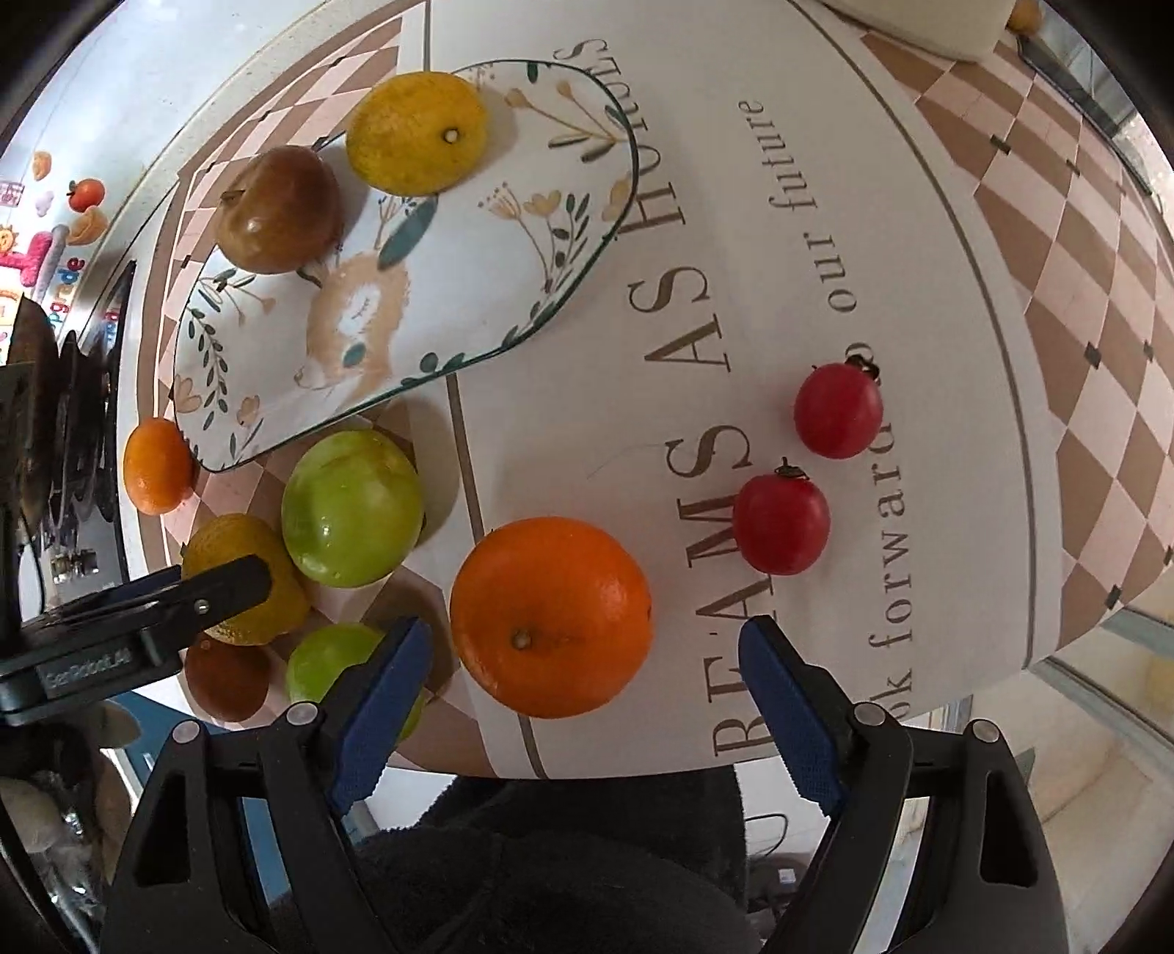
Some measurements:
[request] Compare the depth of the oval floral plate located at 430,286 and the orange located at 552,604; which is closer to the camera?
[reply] The orange
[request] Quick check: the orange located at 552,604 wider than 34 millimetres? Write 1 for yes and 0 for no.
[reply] 1
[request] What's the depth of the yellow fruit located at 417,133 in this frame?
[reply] 11.4 centimetres
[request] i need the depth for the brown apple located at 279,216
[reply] 13.0 centimetres
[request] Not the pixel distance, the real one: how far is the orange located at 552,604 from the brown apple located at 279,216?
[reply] 18.9 centimetres
